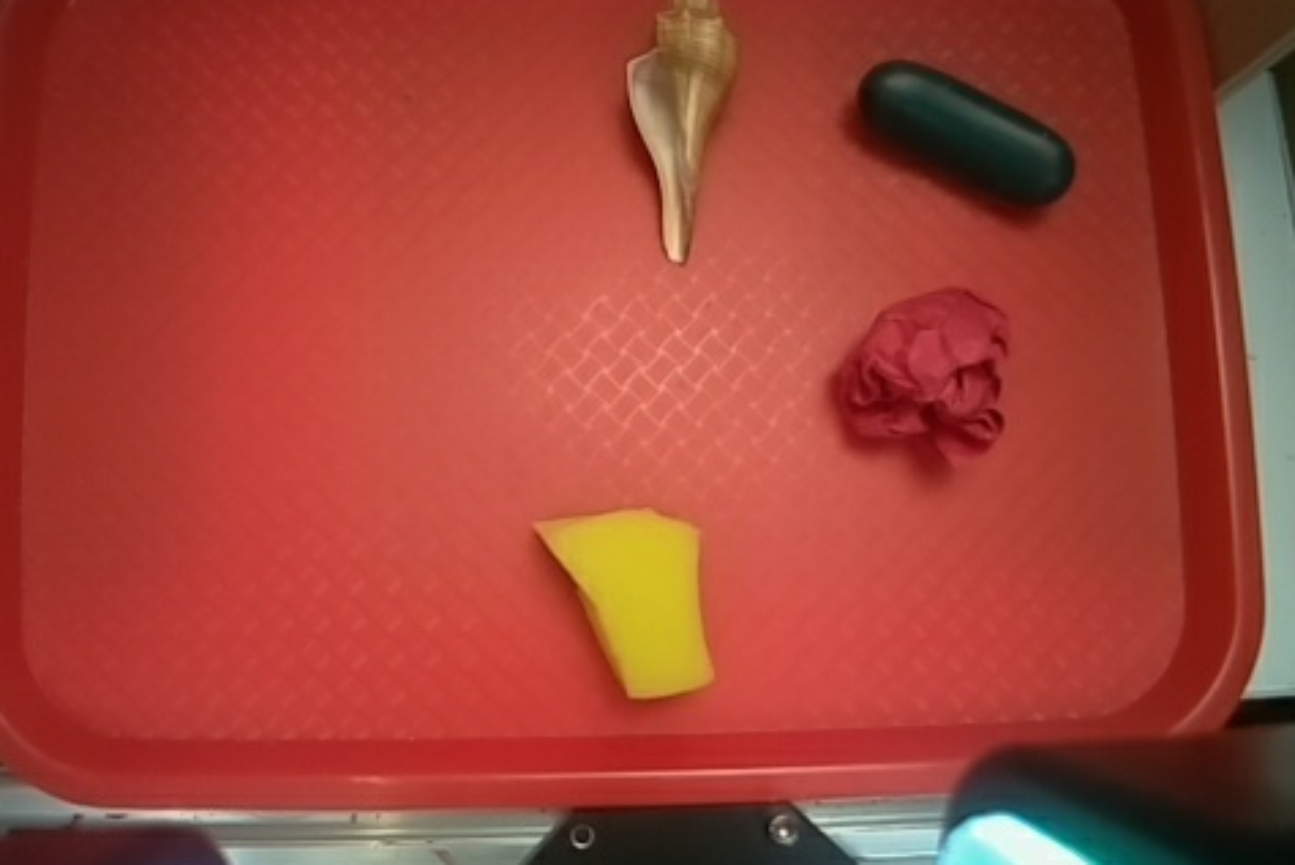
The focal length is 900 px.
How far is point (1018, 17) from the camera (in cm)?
30.3
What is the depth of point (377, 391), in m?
0.295
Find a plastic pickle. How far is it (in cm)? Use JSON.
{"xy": [966, 132], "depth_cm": 27.9}
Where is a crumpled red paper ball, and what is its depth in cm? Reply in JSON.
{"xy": [928, 375], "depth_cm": 24.0}
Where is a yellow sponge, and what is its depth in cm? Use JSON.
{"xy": [633, 598], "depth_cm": 25.3}
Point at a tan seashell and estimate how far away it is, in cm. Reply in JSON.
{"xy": [682, 102], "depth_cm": 27.5}
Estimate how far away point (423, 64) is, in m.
0.304
